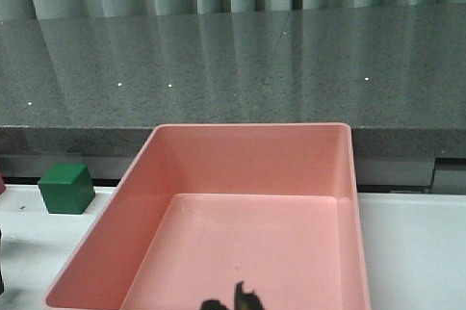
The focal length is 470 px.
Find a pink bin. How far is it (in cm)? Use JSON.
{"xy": [219, 205], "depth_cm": 61.6}
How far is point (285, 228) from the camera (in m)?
0.566
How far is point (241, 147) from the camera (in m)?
0.591
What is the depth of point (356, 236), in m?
0.391
